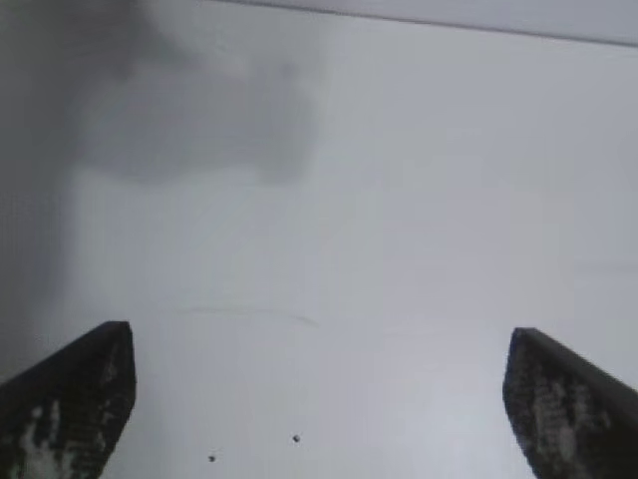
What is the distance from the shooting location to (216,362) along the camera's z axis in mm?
303

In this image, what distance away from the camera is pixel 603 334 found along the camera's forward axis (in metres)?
0.310

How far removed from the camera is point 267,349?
0.304 metres

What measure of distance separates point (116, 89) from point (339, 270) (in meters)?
0.170

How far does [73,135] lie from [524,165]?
10.57 inches

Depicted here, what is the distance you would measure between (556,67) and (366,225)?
149 millimetres

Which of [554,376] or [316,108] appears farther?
[316,108]

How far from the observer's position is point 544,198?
0.310 metres

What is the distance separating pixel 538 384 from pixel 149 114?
0.870ft

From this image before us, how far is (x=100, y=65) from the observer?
0.303 m

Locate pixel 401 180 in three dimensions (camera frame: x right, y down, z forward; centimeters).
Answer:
(4.8, -2.9, 30.8)

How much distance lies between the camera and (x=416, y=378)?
0.306 m

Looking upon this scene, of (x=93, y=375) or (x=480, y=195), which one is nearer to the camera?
(x=93, y=375)

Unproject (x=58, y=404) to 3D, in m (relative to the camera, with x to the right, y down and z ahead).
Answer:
(-0.045, 0.030, 0.088)

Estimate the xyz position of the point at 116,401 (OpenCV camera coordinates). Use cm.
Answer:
(-4.4, 3.7, 11.0)

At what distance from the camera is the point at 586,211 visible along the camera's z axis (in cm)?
31.1

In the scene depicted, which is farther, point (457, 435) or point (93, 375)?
point (457, 435)

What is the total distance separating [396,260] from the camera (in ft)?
1.007

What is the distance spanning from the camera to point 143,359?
0.988 feet

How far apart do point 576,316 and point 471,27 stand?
185 millimetres

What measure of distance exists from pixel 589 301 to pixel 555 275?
2.6 centimetres
